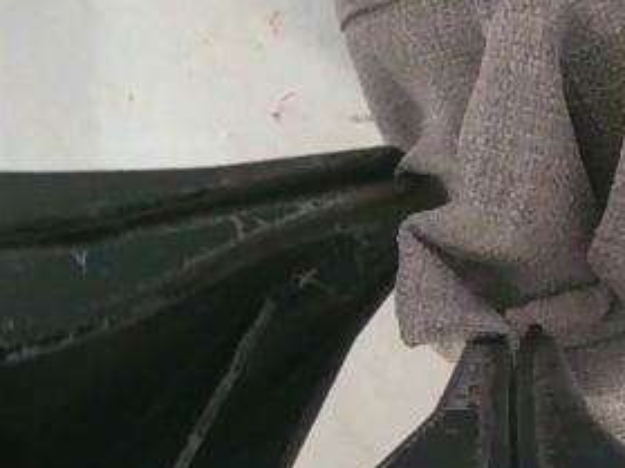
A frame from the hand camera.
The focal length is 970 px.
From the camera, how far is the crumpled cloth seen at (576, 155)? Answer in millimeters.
133 millimetres
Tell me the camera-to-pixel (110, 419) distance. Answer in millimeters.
137 millimetres
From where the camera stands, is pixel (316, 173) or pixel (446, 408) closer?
pixel (446, 408)
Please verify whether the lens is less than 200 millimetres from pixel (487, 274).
yes
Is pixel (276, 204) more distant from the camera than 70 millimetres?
yes
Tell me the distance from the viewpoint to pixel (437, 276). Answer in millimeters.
142 millimetres
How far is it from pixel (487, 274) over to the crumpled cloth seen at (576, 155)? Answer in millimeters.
22 millimetres
